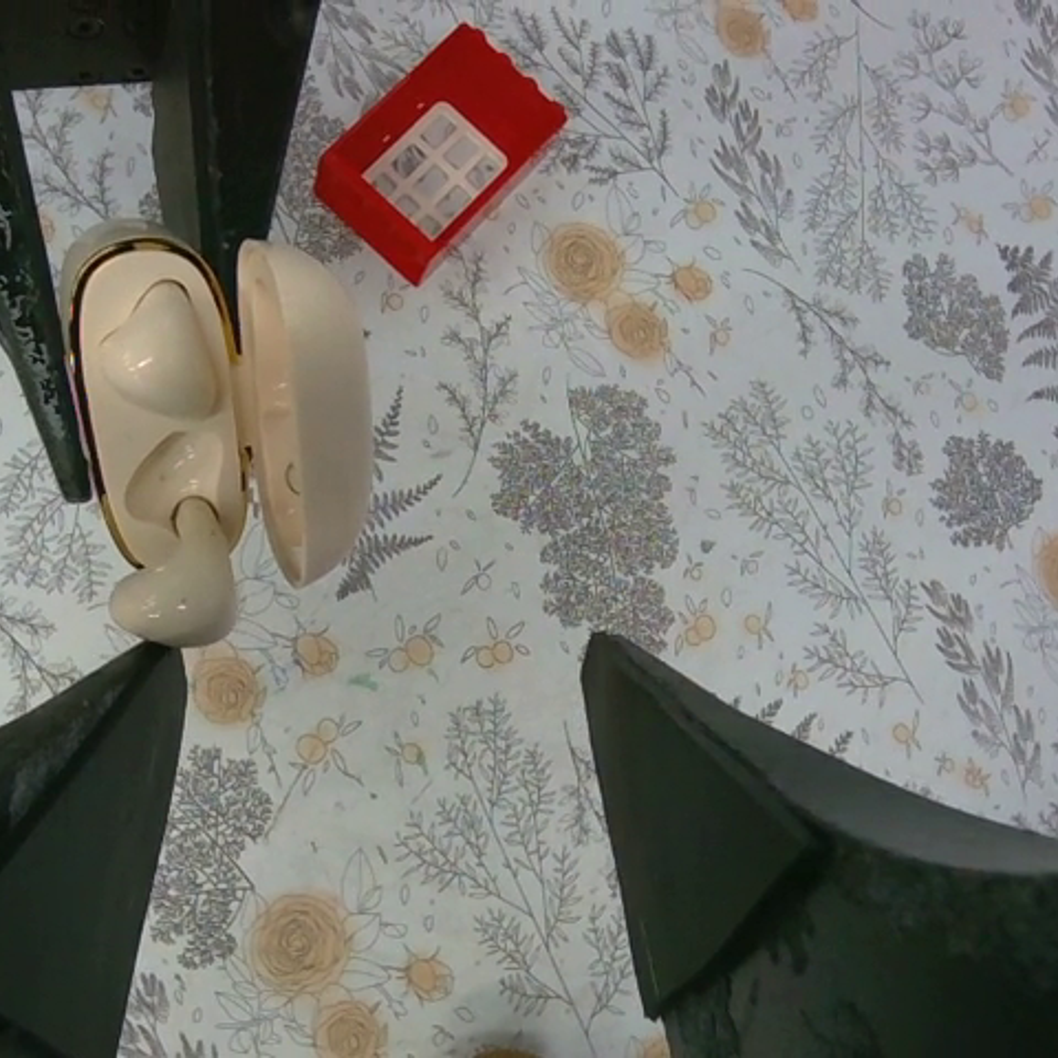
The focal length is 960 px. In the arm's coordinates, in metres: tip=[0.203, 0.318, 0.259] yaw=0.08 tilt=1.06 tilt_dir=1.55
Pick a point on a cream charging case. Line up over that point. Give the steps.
Cream charging case: at (212, 408)
Spot straight below the gripper: (288, 688)
Offset right in the image ≈ -0.026 m
Offset up in the image ≈ 0.036 m
Image right, in the arm's axes = (cos(yaw), sin(yaw)) = (cos(0.08), sin(0.08)) = (0.997, 0.080)
Image up, in the arm's axes = (-sin(yaw), cos(yaw)) = (-0.080, 0.997)
Move = offset right × image right + offset up × image up = -0.026 × (0.997, 0.080) + 0.036 × (-0.080, 0.997) = (-0.029, 0.034) m
New position = tip + move = (0.203, 0.318) + (-0.029, 0.034) = (0.174, 0.352) m
Length of the move = √((-0.029)² + 0.034²) = 0.045 m
Lined up already (within 0.02 m)? 0.045 ≥ 0.02, so no
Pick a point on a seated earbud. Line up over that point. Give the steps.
Seated earbud: at (175, 600)
Spot straight below the gripper: (288, 688)
Offset right in the image ≈ -0.031 m
Offset up in the image ≈ 0.007 m
Image right, in the arm's axes = (cos(yaw), sin(yaw)) = (cos(0.08), sin(0.08)) = (0.997, 0.080)
Image up, in the arm's axes = (-sin(yaw), cos(yaw)) = (-0.080, 0.997)
Move = offset right × image right + offset up × image up = -0.031 × (0.997, 0.080) + 0.007 × (-0.080, 0.997) = (-0.031, 0.004) m
New position = tip + move = (0.203, 0.318) + (-0.031, 0.004) = (0.172, 0.322) m
Length of the move = √((-0.031)² + 0.004²) = 0.031 m
Lined up already (within 0.02 m)? 0.031 ≥ 0.02, so no
